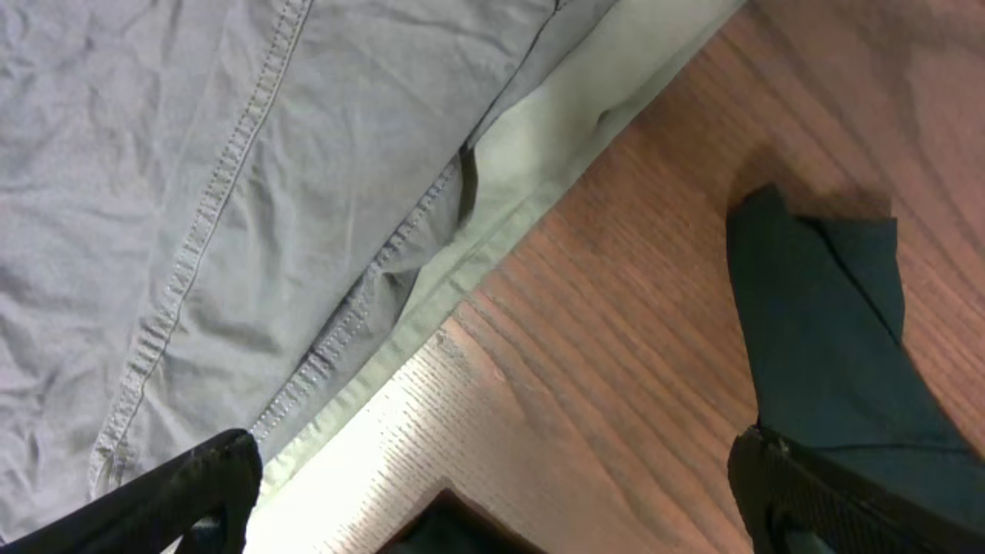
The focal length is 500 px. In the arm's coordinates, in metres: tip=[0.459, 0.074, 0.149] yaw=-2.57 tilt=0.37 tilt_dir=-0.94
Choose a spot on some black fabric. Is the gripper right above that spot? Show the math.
Black fabric: at (842, 394)
Where the gripper would land: (501, 317)
Gap right in the picture ≈ 0.171 m
Gap up in the picture ≈ -0.036 m
Picture right, in the arm's axes = (cos(yaw), sin(yaw)) = (cos(-2.57), sin(-2.57)) = (-0.841, -0.541)
Picture up, in the arm's axes = (-sin(yaw), cos(yaw)) = (0.541, -0.841)
Move = gap right × picture right + gap up × picture up = 0.171 × (-0.841, -0.541) + (-0.036) × (0.541, -0.841) = (-0.163, -0.062) m
Target = tip + move = (0.459, 0.074) + (-0.163, -0.062) = (0.296, 0.012) m
Distance to move = √((-0.163)² + (-0.062)²) = 0.174 m
Lined up (within 0.02 m)? 0.174 ≥ 0.02, so no
